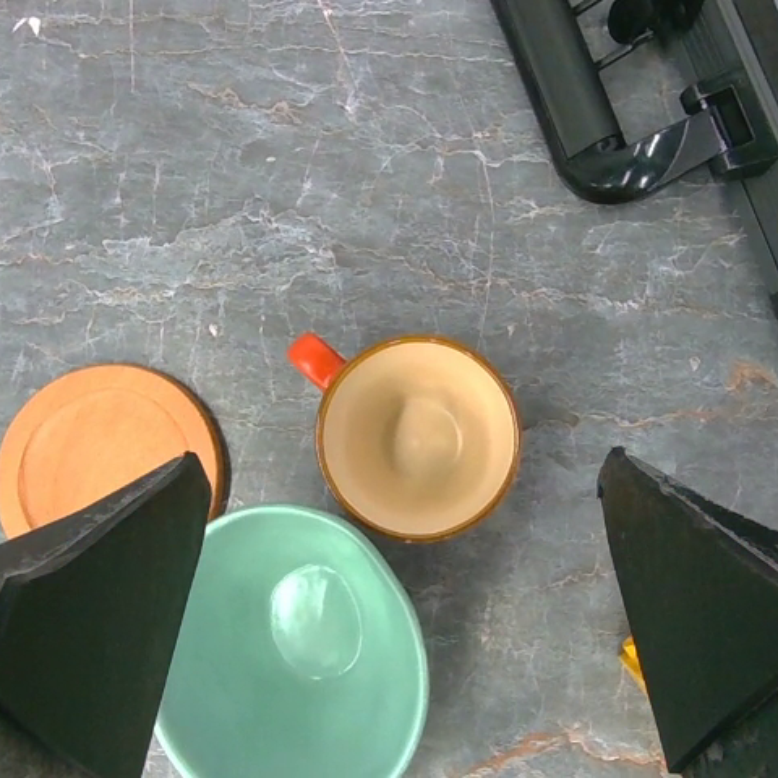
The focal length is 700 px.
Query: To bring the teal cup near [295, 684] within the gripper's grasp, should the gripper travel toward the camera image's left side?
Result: yes
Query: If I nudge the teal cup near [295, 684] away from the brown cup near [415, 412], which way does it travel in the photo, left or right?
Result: left
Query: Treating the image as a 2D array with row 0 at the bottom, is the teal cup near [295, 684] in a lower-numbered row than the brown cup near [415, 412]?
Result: yes
